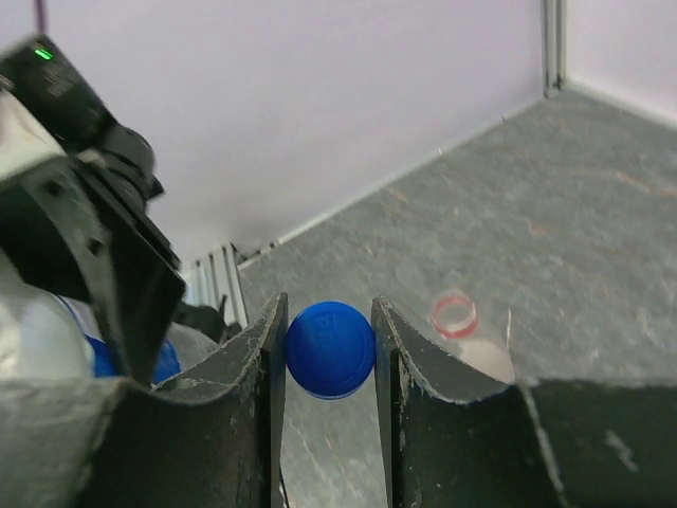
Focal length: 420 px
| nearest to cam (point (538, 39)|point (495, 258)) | point (495, 258) |
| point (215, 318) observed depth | 51.8 centimetres |
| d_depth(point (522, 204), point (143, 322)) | 38.0 centimetres |
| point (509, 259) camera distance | 55.7 centimetres |
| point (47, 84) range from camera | 24.9 centimetres |
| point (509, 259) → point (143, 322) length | 47.2 centimetres |
